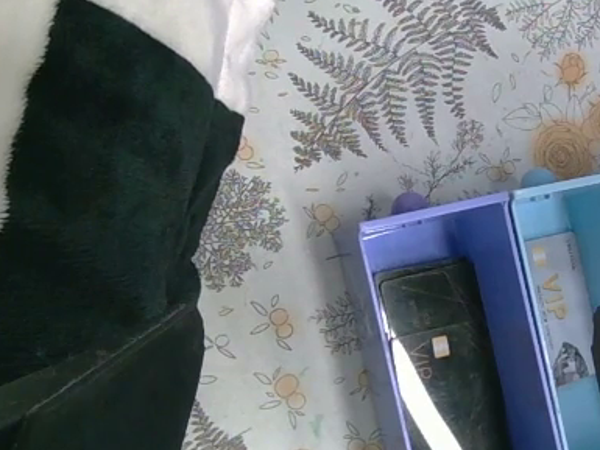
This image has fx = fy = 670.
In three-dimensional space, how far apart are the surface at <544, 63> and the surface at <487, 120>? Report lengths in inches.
about 2 in
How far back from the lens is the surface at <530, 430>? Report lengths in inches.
about 13 in
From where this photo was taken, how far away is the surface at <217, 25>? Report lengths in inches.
about 10 in
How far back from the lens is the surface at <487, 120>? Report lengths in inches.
about 15 in
